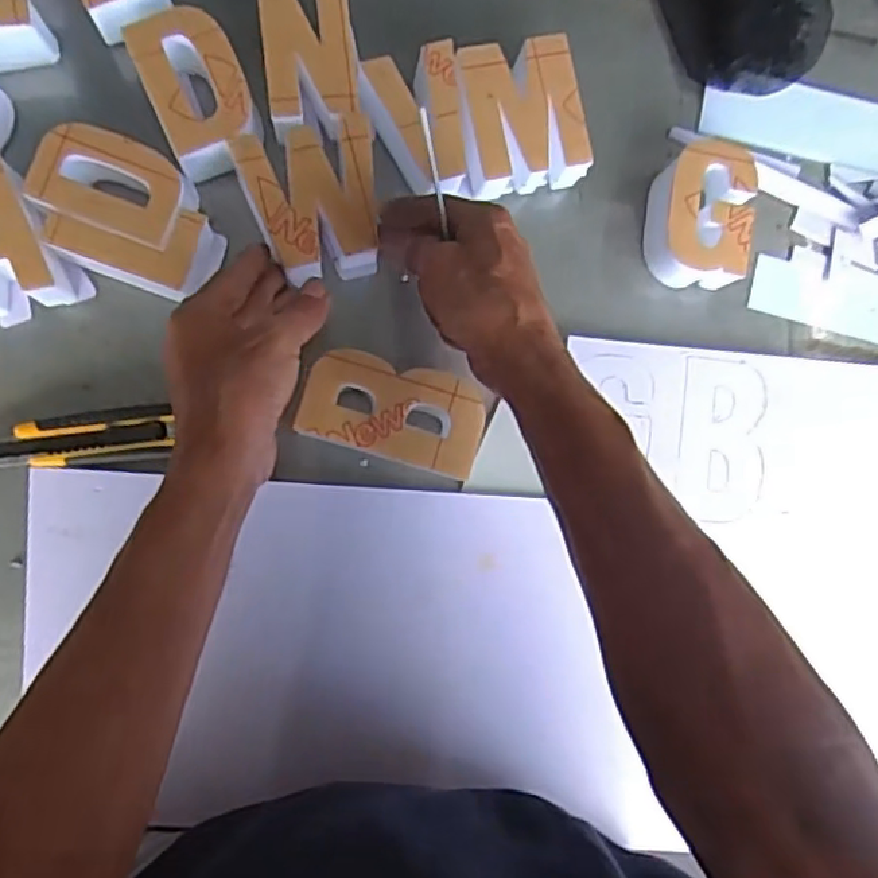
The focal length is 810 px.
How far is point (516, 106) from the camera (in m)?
0.501
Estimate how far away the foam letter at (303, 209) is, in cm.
50.3
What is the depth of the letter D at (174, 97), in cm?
49.8
